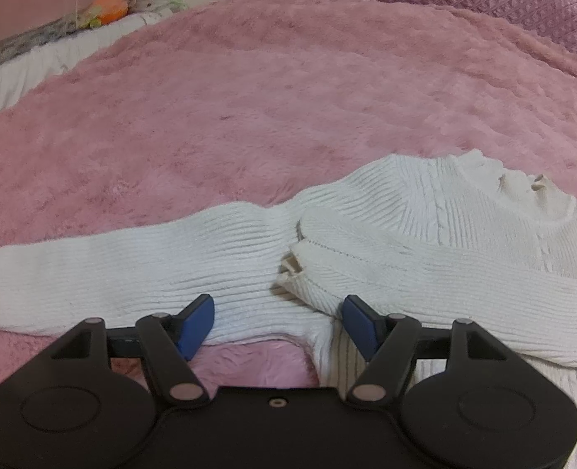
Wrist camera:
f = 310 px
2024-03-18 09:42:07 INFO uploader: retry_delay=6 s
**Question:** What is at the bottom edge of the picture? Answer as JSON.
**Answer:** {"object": "black gripper with blue-grey pads"}

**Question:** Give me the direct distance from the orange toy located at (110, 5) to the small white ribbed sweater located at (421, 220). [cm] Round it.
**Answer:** roughly 128 centimetres

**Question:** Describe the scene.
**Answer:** A white knitted sweater lies on a fluffy pink blanket, with one sleeve stretched to the left and the other folded across its front. Black gripper jaws with blue-grey pads reach in from the bottom. Something orange and some white fabric are partly visible at the top left.

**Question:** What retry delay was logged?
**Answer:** The logged retry delay was 6 s.

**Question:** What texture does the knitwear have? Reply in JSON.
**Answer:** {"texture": "ribbed"}

